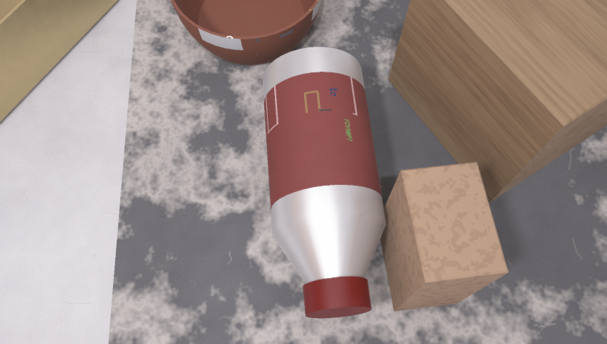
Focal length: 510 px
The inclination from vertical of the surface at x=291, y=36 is 7 deg.
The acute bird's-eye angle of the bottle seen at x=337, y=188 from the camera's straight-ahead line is 6 deg.
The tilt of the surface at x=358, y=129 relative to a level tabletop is 40 deg.
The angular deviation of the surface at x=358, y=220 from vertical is 51 deg.
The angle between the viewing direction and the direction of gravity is 24 deg.
